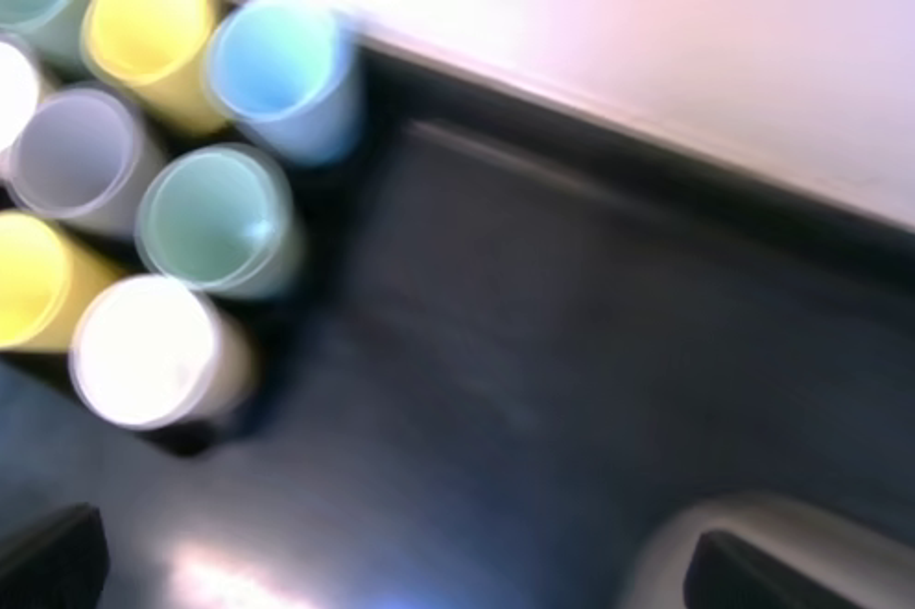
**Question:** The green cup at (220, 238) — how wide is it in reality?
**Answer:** 8.2 centimetres

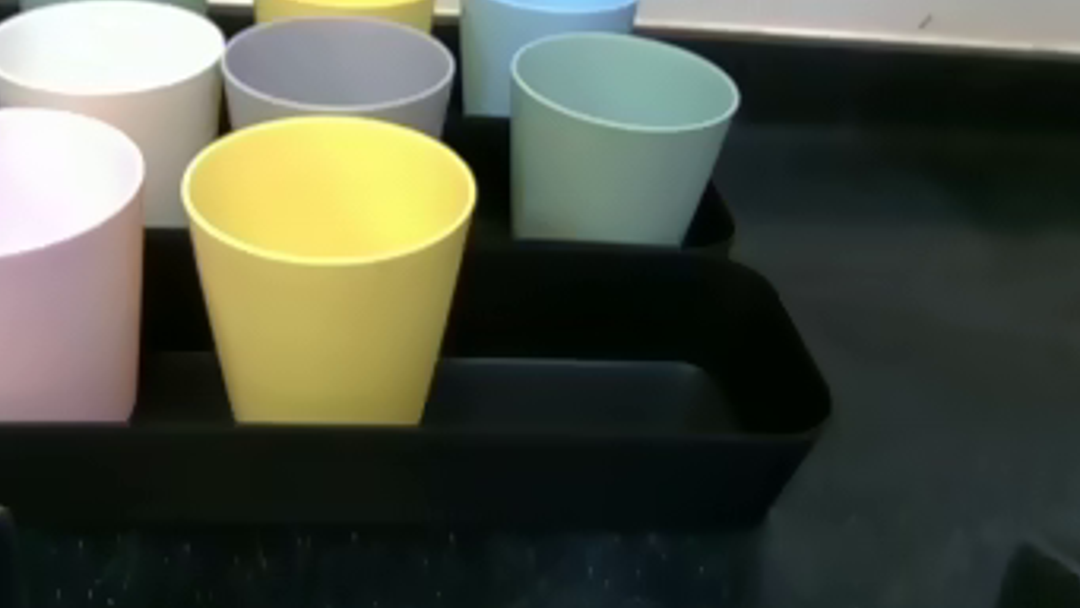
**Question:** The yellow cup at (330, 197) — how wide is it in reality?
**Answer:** 6.2 centimetres

